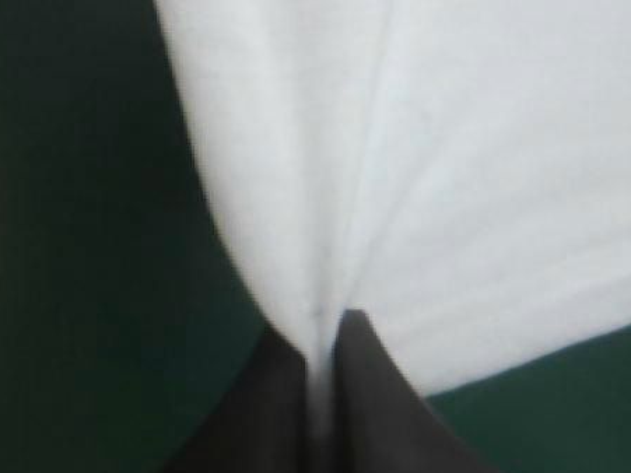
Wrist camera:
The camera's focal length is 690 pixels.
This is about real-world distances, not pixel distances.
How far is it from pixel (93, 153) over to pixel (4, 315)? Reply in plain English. approx 5.8 cm
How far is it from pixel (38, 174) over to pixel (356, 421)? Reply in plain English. approx 16.0 cm
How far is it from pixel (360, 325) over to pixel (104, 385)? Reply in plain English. approx 14.8 cm
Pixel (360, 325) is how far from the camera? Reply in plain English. 11.0 cm from the camera.
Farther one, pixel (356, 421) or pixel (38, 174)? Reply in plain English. Pixel (38, 174).
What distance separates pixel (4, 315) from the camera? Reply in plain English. It's roughly 21.9 cm from the lens.
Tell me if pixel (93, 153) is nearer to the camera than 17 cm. no
